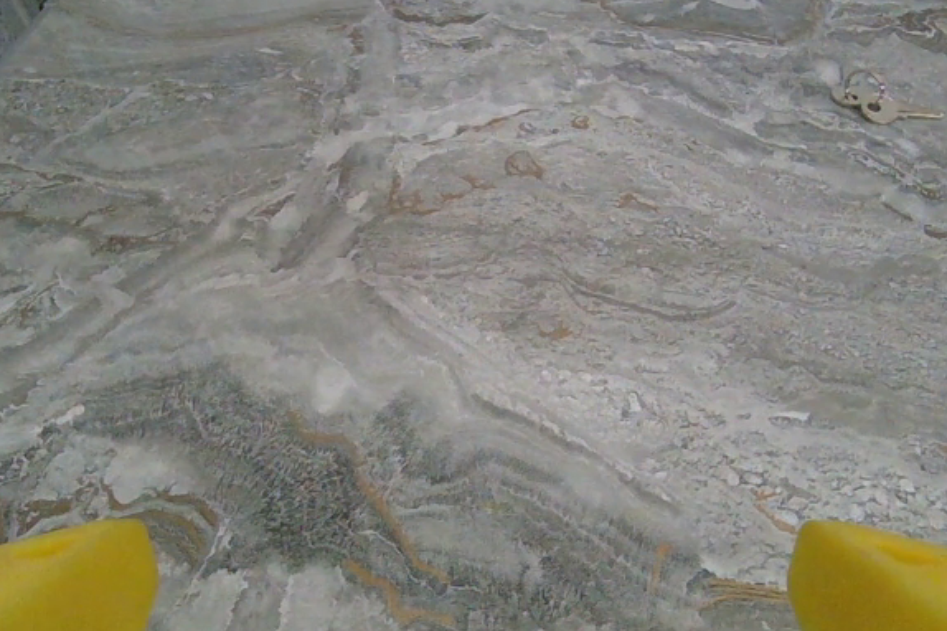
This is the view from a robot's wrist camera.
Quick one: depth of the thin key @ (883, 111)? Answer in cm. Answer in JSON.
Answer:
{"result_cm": 24.8}
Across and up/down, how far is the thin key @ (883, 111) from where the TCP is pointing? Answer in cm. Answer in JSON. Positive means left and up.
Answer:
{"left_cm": -16.0, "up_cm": 3.6}
